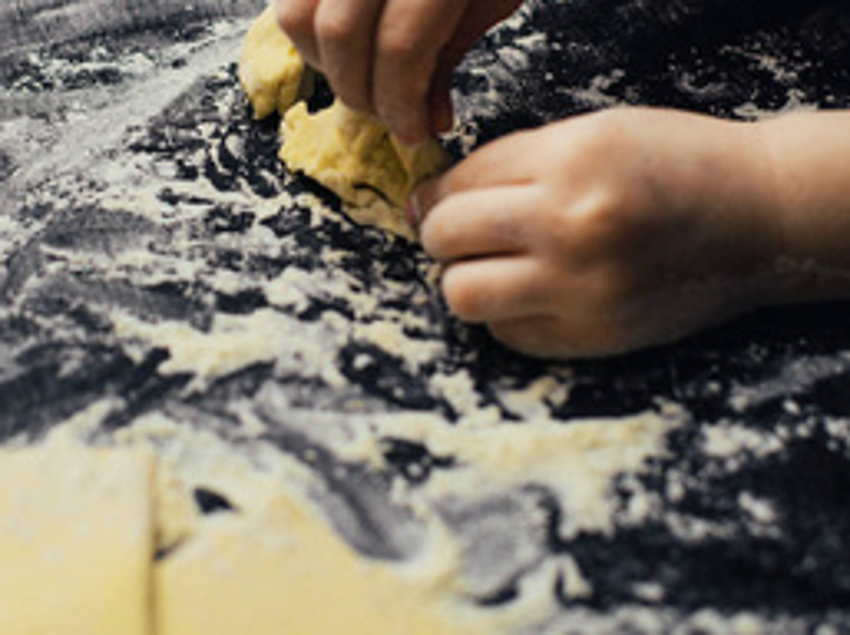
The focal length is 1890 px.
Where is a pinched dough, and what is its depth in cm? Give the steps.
Pixel: (332, 133)
Edge pixels: (246, 47), (411, 233)
Apparent size = sqrt((411 - 246)**2 + (233 - 47)**2) = 249 px
Physical size ~ 6.1 cm
Distance from the camera = focal length * physical size / apparent size = 1890 * 6.1 / 249 = 46.3 cm
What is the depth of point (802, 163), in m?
0.427
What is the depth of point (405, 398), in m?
0.426
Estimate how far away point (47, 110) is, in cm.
49.3
